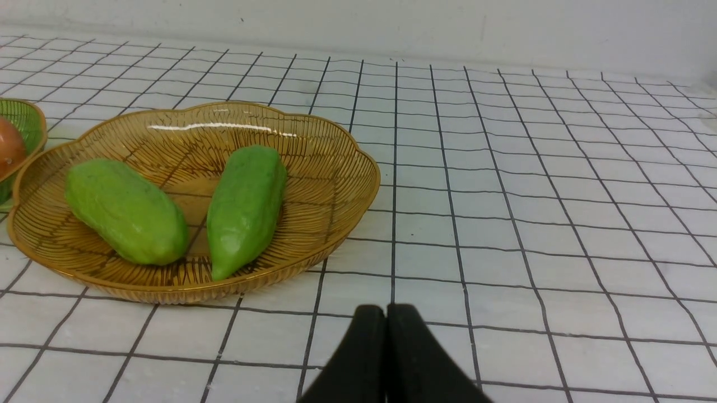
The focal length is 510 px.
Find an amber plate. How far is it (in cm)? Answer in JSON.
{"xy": [336, 167], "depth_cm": 44.1}
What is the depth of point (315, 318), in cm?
31.7
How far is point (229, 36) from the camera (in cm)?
75.2
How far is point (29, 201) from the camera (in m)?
0.349
